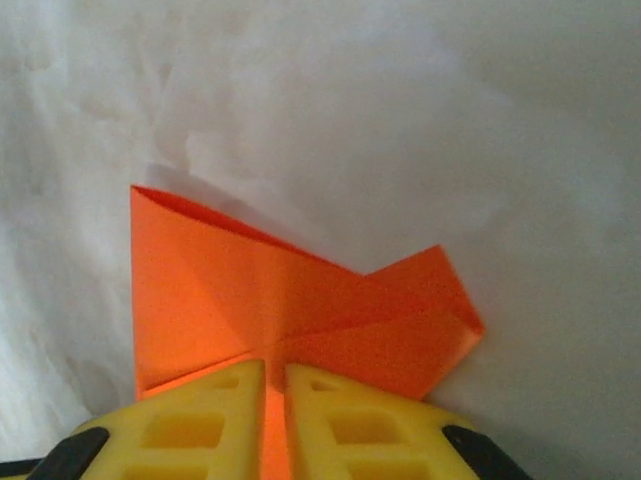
[INFO] fingertip-to-paper plane near (258, 289) displacement: left: 0.01 m / up: 0.02 m / forward: 0.01 m
